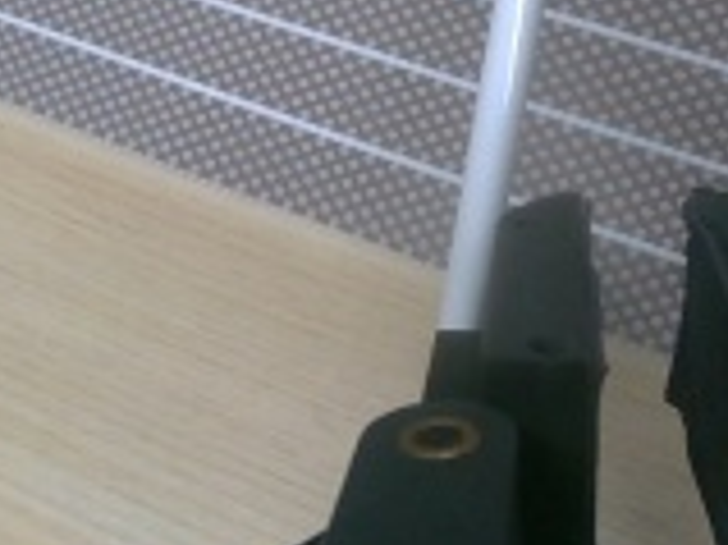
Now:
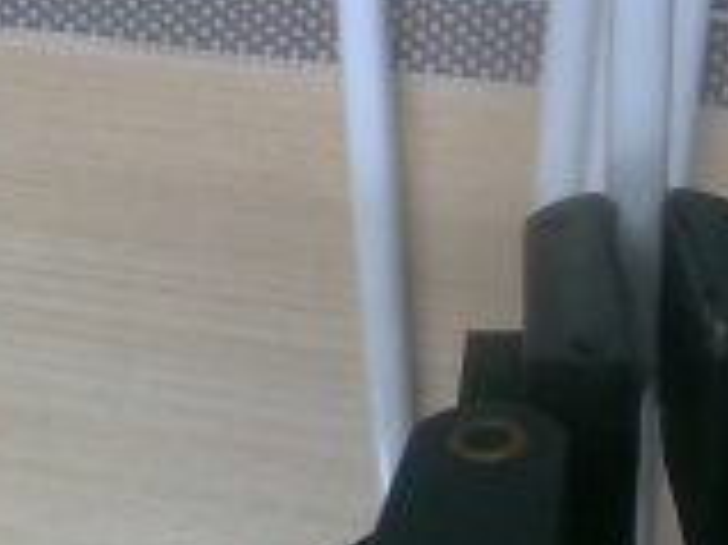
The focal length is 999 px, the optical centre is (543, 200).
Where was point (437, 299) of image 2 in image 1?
out of view
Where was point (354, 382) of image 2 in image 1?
out of view
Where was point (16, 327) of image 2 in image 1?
out of view
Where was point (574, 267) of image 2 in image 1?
on the gripper
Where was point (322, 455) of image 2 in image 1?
out of view
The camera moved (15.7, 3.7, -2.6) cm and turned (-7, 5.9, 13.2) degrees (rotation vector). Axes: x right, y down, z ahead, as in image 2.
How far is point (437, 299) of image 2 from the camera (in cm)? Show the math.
Match in image 1: out of view, so can't triangulate
Depth by eye ~ 14.6 cm
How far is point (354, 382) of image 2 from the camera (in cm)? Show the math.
Match in image 1: out of view, so can't triangulate
Depth by eye ~ 14.8 cm
